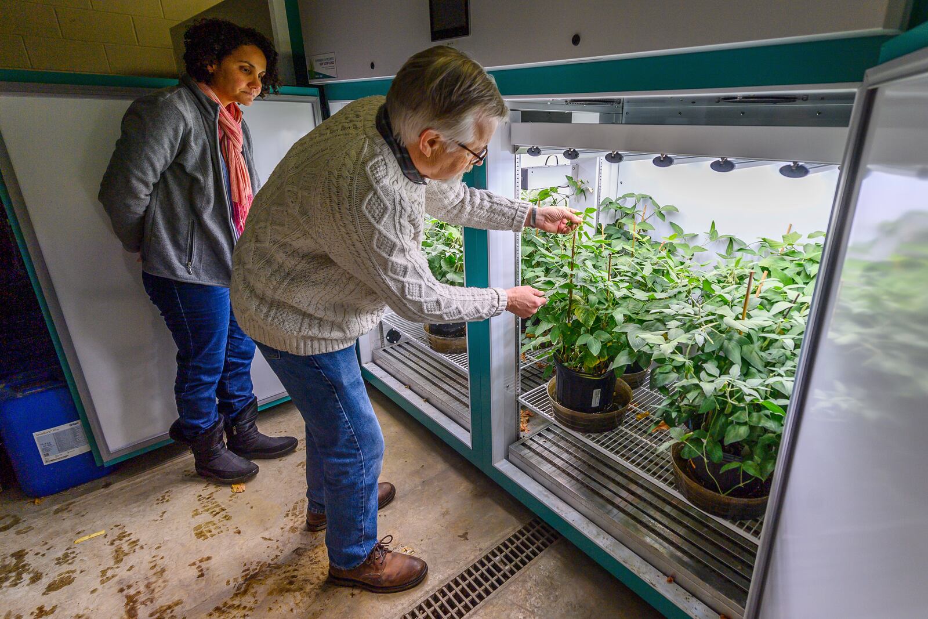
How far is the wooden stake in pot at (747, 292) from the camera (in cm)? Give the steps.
Opposite edges: (752, 270), (743, 319)
Real size: about 12.5 cm
Size in pixels = sqrt((752 - 743)^2 + (319 - 270)^2) = 50 px
Focal length: about 510 px
Depth = focal length * real size / size in pixels = 510 * 12.5 / 50 = 127.5 cm
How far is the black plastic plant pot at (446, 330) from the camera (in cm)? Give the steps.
Opposite edges: (426, 329), (466, 328)
Real size: about 19.2 cm
Size in pixels = sqrt((466 - 426)^2 + (329 - 328)^2) = 40 px
Depth = focal length * real size / size in pixels = 510 * 19.2 / 40 = 244.8 cm
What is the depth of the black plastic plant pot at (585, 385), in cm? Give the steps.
Opposite edges: (555, 386), (615, 386)
Real size: about 20.6 cm
Size in pixels = 615 - 555 = 60 px
Depth = focal length * real size / size in pixels = 510 * 20.6 / 60 = 175.1 cm
